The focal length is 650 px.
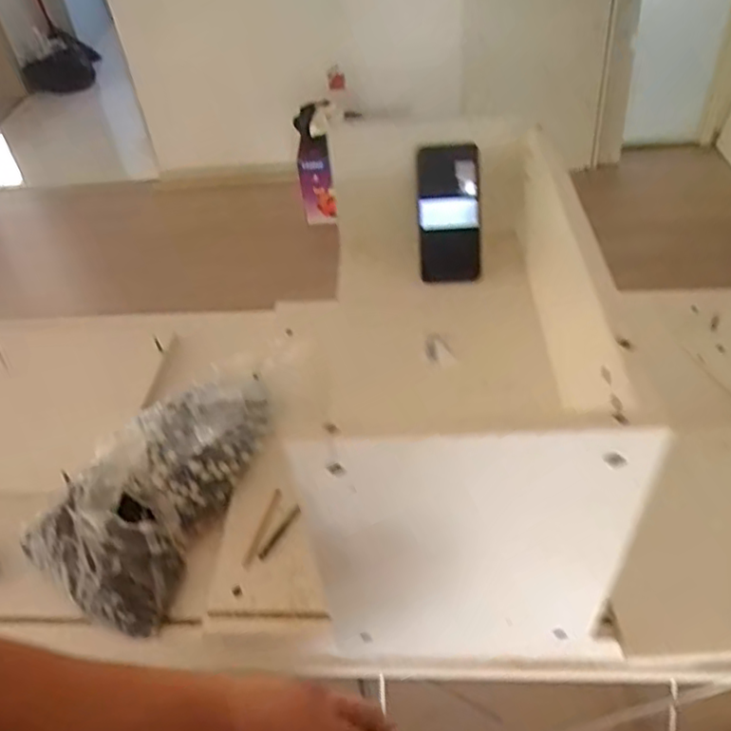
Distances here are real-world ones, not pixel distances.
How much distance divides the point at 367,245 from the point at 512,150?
0.213m

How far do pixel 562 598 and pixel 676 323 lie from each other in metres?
0.543

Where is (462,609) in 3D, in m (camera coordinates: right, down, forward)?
(0.093, 0.234, 0.624)

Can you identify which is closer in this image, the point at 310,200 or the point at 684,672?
the point at 684,672

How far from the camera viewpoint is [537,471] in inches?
18.19

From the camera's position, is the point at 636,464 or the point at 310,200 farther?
the point at 310,200

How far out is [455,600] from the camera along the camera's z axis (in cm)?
61.0

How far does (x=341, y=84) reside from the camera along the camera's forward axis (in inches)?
105.39

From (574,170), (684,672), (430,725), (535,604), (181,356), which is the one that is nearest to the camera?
(535,604)

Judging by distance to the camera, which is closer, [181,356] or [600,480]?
[600,480]

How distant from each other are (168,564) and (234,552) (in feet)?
0.268

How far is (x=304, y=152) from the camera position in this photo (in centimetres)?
261.3

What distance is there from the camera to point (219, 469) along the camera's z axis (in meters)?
0.848

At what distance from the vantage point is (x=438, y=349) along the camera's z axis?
746mm

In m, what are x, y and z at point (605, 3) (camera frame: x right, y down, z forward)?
(0.886, -1.338, 2.408)

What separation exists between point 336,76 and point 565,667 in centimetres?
244.2

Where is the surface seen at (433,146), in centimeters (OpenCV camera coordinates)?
(8.1, -26.1, 77.8)

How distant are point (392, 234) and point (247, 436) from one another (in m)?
0.333

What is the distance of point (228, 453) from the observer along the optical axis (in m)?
0.876

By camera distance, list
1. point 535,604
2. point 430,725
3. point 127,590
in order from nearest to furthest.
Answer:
point 535,604
point 127,590
point 430,725

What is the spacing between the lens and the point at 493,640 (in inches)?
26.16

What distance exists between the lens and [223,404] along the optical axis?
0.912m

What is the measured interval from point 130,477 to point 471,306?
47.3cm
